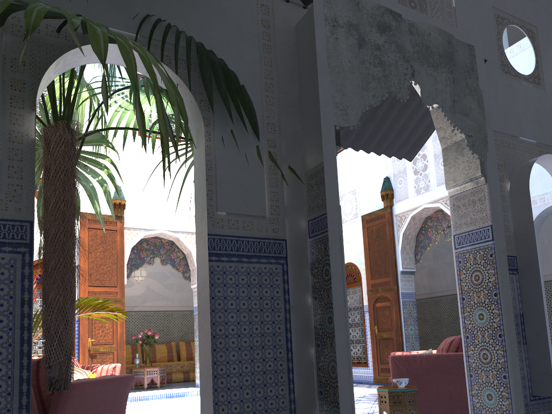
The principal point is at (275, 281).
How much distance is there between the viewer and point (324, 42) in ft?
7.43

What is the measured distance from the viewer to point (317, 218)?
2.35m

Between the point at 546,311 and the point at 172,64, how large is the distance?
4477mm

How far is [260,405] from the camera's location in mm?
2155

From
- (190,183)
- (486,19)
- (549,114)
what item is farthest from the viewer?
(190,183)

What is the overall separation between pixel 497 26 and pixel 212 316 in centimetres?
315

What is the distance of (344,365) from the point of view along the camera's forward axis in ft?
6.76

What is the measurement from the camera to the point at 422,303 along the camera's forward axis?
9.20 m

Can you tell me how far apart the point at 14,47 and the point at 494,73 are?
307cm

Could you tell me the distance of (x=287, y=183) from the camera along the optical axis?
93.1 inches

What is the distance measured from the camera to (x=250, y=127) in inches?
91.5

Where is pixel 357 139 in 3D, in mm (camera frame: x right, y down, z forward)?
(616, -1069, 3563)

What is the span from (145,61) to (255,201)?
33.4 inches

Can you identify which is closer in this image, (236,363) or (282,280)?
(236,363)

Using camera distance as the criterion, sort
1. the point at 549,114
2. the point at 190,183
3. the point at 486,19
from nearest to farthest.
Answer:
1. the point at 486,19
2. the point at 549,114
3. the point at 190,183

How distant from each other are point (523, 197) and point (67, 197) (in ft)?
9.29

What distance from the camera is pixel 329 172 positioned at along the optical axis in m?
2.17

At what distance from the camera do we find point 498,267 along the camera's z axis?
2671mm

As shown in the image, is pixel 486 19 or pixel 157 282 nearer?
pixel 486 19

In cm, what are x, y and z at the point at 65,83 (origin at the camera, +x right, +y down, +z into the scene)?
(-151, -142, 338)

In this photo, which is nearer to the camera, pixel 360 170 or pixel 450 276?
pixel 360 170

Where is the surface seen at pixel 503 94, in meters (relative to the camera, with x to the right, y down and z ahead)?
(1.64, -1.35, 3.41)

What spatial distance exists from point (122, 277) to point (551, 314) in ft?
20.4
